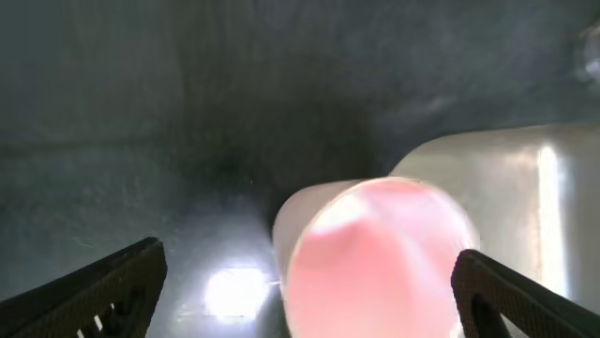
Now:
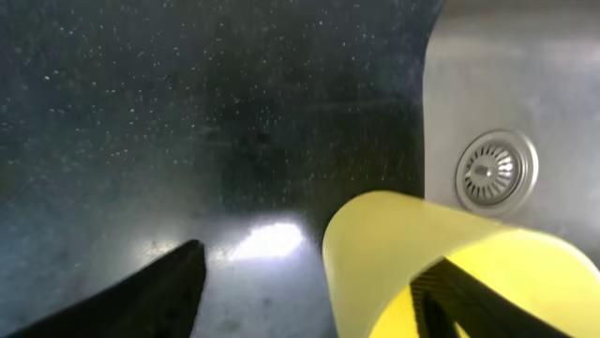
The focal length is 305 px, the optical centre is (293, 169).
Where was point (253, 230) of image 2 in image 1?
out of view
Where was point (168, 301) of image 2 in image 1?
on the gripper
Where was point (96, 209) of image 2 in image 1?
out of view
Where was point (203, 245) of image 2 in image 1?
on the gripper
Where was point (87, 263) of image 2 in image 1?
out of view
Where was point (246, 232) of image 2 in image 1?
out of view
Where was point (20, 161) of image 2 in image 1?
out of view
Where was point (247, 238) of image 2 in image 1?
out of view
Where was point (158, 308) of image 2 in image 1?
on the gripper
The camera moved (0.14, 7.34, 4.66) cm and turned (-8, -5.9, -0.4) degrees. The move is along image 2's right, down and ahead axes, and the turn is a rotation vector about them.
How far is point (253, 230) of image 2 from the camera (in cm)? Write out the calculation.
In image 1: out of view, so can't triangulate
Depth by eye ≈ 15.2 cm
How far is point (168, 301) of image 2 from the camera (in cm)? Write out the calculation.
In image 1: it moves with the camera, so can't triangulate
Depth by eye ≈ 7.8 cm
